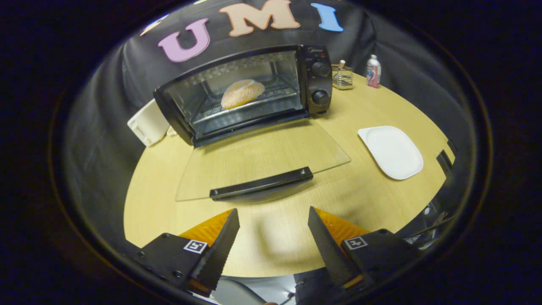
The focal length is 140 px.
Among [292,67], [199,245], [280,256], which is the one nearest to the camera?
[199,245]

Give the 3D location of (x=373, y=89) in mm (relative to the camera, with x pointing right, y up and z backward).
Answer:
(397, 315, -382)

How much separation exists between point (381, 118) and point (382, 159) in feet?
0.54

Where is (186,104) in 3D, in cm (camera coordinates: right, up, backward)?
(-18.9, 13.0, -23.2)

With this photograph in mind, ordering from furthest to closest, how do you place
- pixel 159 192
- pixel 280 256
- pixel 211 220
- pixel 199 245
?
pixel 159 192 → pixel 280 256 → pixel 211 220 → pixel 199 245

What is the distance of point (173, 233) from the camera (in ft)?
0.59

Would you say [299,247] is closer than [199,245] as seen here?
No

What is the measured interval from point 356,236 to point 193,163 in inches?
13.12

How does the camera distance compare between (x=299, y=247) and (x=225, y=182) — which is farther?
(x=225, y=182)

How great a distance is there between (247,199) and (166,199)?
21.1 cm

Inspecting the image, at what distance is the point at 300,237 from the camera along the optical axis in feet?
0.52

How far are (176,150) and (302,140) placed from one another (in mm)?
348

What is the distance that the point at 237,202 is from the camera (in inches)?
8.18

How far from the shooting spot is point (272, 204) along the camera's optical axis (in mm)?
197

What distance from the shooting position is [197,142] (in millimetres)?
277

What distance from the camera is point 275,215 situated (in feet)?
0.60

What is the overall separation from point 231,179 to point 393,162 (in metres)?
0.30

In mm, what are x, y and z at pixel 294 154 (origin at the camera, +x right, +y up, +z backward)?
(36, 8, -249)

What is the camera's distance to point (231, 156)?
0.28 m

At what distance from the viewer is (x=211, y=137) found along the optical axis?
278 mm

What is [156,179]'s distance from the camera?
0.28 metres

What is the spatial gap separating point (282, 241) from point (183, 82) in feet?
1.09

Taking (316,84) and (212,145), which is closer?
(316,84)
